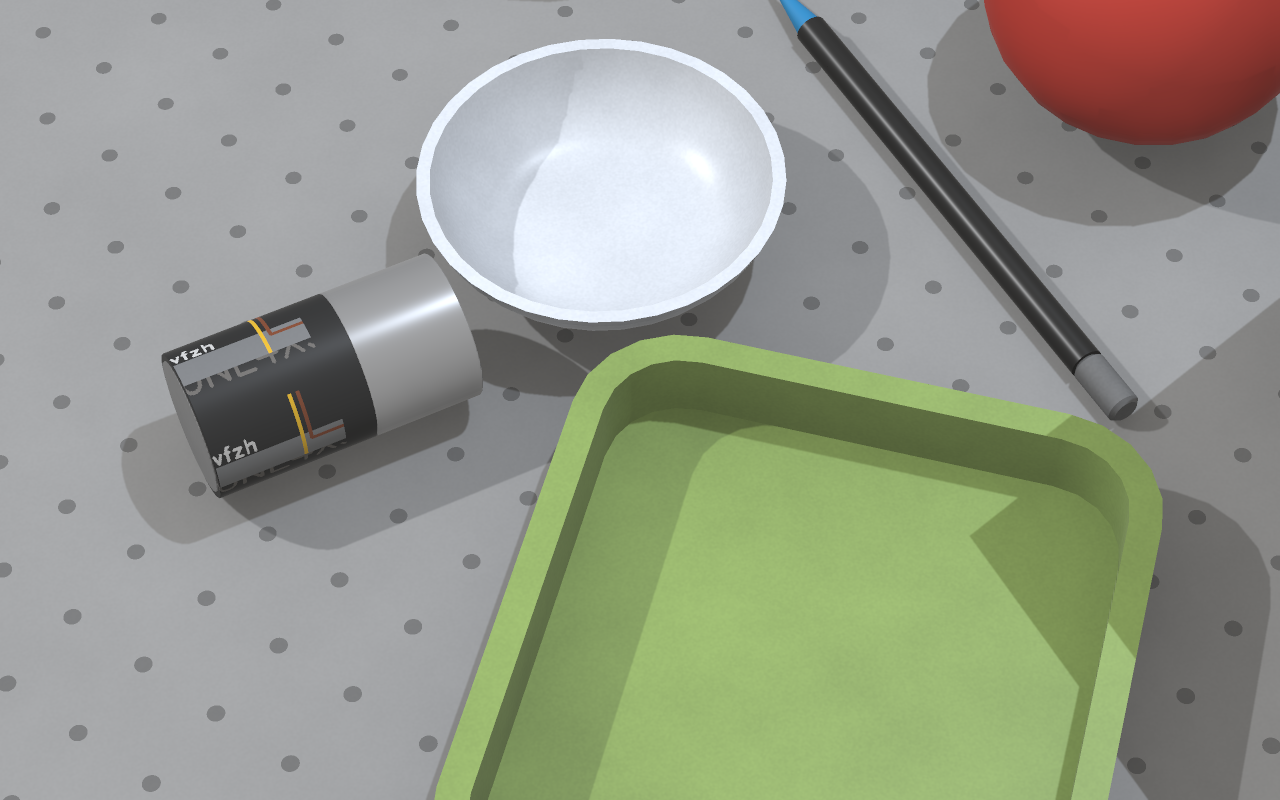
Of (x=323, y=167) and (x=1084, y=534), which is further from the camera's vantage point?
(x=323, y=167)

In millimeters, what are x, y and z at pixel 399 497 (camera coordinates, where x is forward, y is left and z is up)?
(619, 52, -21)

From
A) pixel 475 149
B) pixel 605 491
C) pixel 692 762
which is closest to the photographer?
pixel 692 762

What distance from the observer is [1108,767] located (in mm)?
556

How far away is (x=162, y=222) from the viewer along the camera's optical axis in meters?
0.664

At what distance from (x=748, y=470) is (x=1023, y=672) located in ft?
0.245

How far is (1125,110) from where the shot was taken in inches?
25.17

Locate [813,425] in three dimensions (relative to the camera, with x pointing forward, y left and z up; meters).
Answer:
(0.621, -0.037, -0.005)

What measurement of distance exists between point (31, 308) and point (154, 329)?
0.029m

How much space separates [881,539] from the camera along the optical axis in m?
0.608

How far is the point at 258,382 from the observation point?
1.962ft

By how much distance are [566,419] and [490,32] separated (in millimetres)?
133

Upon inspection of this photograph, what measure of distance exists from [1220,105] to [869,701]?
16.0cm

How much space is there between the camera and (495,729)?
1.854 feet

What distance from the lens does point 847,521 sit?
2.003 ft

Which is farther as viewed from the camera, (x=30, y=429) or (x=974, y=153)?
(x=974, y=153)

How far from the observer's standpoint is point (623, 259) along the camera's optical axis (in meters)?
0.651
